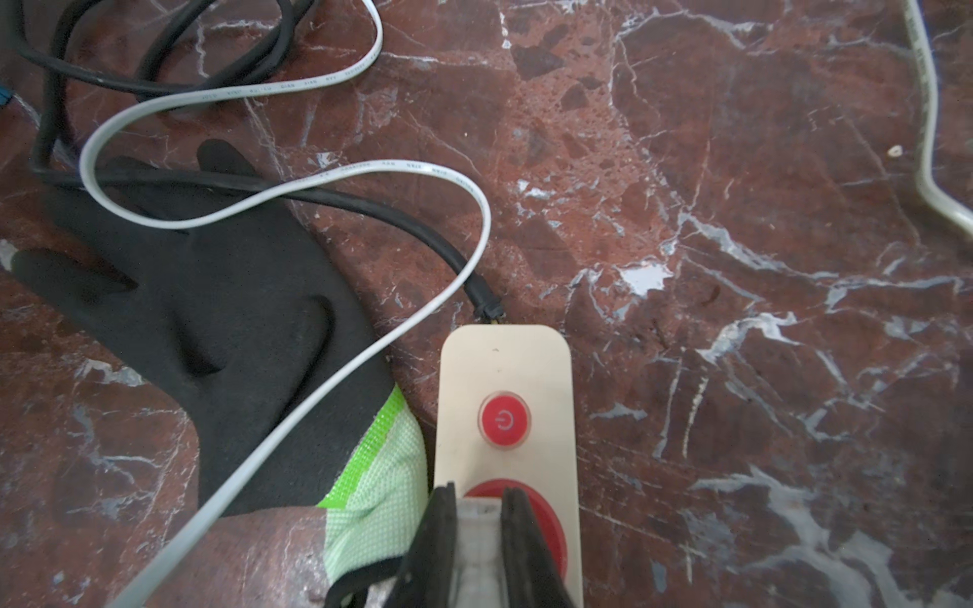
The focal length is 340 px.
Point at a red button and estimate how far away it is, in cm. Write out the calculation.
Pixel: (504, 414)
Edge pixels: (479, 420), (529, 420)
Apparent size = 529 - 479 = 50 px
True size ≈ 1.6 cm
Distance from the camera = focal length · true size / apparent size = 340 · 1.6 / 50 = 10.9 cm
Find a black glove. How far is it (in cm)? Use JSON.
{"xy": [234, 315], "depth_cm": 15.4}
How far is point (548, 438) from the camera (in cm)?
11.0
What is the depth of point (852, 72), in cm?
17.2
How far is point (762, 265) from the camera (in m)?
0.15
